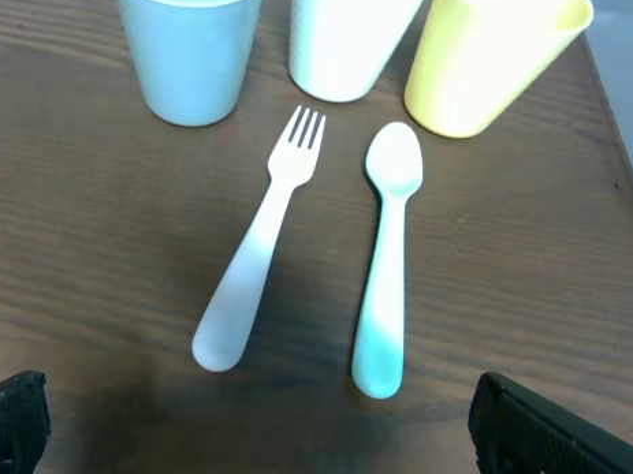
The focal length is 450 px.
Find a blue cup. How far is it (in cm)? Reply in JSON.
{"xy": [190, 29], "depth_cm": 19.7}
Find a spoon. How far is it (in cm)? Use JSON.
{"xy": [394, 161], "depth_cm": 25.3}
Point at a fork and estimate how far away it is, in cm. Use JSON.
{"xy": [220, 336], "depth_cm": 19.4}
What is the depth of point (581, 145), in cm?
29.3
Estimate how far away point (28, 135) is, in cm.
24.6
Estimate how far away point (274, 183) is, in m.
0.24
